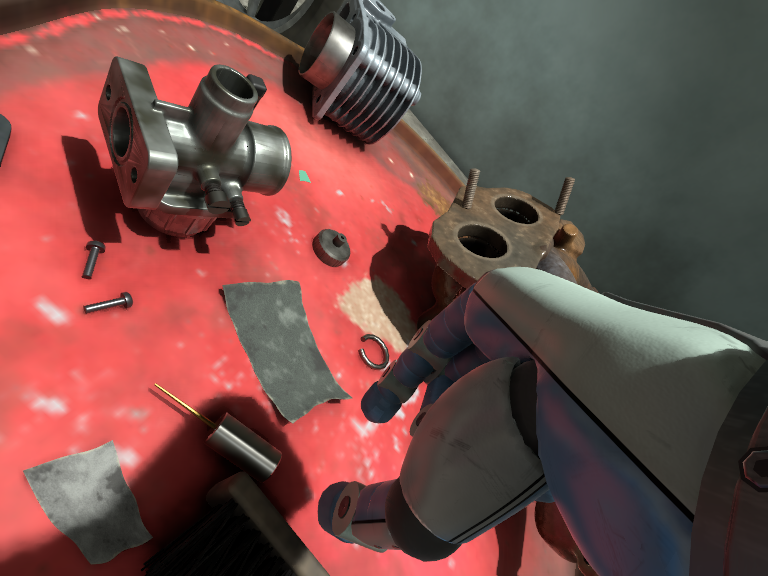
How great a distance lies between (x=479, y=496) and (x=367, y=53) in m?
0.376

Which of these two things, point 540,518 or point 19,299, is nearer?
point 19,299

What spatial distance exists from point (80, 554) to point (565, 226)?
39.3 cm

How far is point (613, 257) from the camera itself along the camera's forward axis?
4.614 feet

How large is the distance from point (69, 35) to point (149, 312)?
19.8 centimetres

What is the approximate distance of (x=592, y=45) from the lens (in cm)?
116.2

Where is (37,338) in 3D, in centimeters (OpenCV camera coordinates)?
(-14.4, 2.1, 17.2)

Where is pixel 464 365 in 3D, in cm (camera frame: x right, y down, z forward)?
(2.7, 2.6, 13.9)

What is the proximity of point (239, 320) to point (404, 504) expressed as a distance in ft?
0.582

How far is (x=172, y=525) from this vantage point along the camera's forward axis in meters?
0.171

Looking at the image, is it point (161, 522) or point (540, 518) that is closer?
point (161, 522)

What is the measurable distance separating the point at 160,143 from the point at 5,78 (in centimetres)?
12.7

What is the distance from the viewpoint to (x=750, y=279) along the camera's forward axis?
1285 mm

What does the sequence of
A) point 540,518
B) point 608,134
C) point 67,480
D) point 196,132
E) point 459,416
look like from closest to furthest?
point 459,416, point 67,480, point 196,132, point 540,518, point 608,134

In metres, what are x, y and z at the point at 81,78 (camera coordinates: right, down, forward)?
(-0.184, -0.127, 0.252)

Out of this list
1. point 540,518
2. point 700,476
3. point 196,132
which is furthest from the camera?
point 540,518

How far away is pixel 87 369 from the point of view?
0.178m

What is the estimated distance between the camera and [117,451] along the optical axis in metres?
0.171

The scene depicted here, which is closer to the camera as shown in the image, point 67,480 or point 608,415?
point 608,415

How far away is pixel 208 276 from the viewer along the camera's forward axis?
0.241m

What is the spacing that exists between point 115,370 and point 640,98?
56.12 inches

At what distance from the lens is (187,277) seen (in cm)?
23.2

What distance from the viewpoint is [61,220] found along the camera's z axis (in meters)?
0.202
